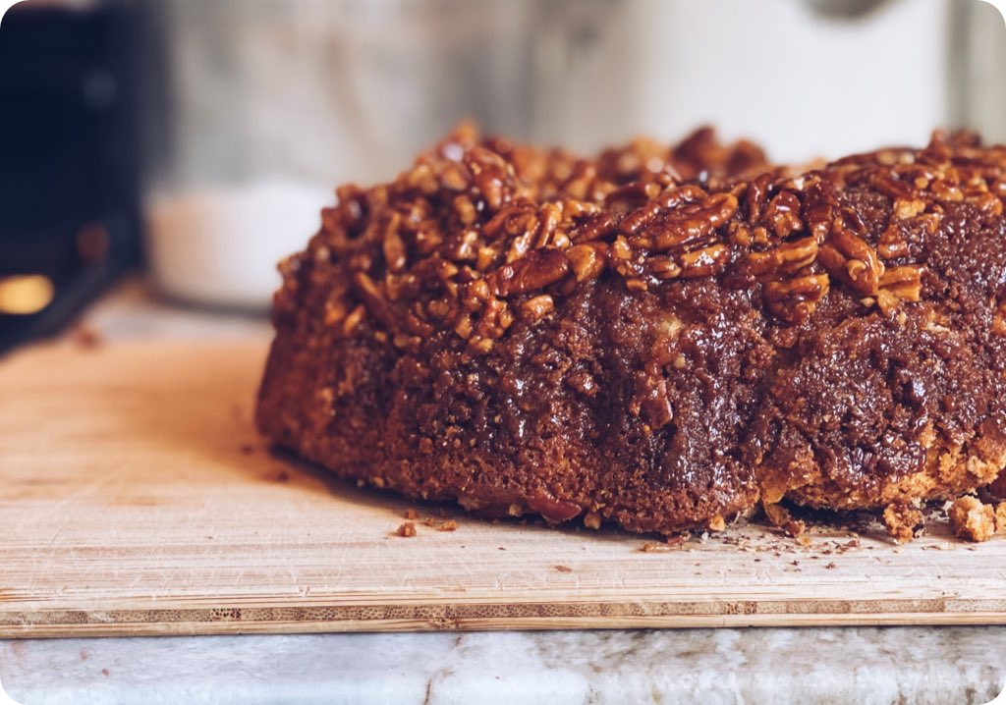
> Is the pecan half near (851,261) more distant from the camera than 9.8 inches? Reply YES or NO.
YES
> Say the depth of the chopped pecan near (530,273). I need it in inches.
About 20.2 inches
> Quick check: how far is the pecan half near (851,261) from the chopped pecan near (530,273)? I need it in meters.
About 0.097 meters
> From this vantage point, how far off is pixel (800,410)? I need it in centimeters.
About 49.8 centimeters
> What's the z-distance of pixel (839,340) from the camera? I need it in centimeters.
About 49.9 centimeters
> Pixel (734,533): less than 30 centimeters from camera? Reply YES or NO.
NO
